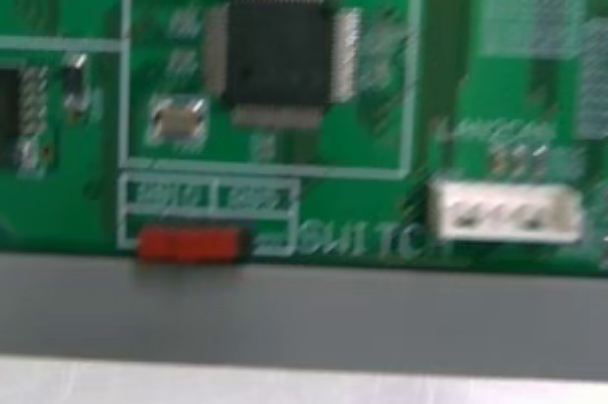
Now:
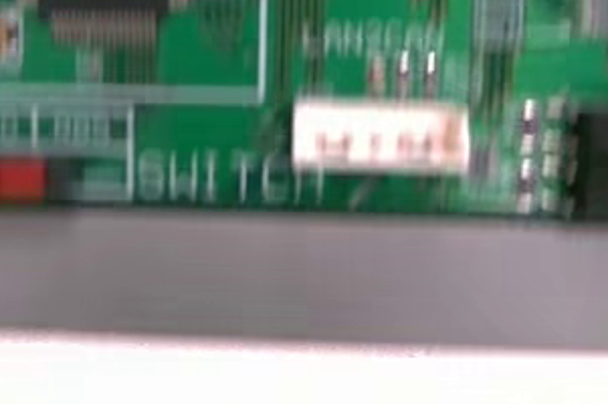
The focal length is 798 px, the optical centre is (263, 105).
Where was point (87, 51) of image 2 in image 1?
[262, 136]
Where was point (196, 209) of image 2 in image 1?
[345, 265]
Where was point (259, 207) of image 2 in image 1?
[397, 265]
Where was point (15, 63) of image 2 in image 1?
[199, 144]
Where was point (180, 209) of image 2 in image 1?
[332, 265]
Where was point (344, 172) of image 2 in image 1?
[470, 238]
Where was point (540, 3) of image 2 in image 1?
out of view
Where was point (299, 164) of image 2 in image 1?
[434, 231]
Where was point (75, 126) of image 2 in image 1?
[249, 197]
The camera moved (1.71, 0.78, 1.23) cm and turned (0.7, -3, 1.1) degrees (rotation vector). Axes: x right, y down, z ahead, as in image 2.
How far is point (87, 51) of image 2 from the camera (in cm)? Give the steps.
Match in image 1: (262, 136)
Lens distortion: small
With the camera's turn undone = (262, 136) rotated by (-0.7, 3, -1.1) degrees = (305, 145)
Shift in x = 305 − 87 = 218 px
Pixels from centre = 305 − 263 = 42 px
Depth = (focal length × move right − pixels from centre × move ahead) / shift = (798 × 1.71 − 42 × 1.23) / 218 = (1364.58 − 51.66) / 218 = 1312.92 / 218 = 6.0 cm
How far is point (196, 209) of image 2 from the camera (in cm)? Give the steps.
Match in image 1: (345, 265)
Lens distortion: small
With the camera's turn undone = (345, 265) rotated by (-0.7, 3, -1.1) degrees = (391, 274)
Shift in x = 391 − 196 = 195 px
Pixels from centre = 391 − 263 = 128 px
Depth = (focal length × move right − pixels from centre × move ahead) / shift = (798 × 1.71 − 128 × 1.23) / 195 = (1364.58 − 157.44) / 195 = 1207.14 / 195 = 6.2 cm
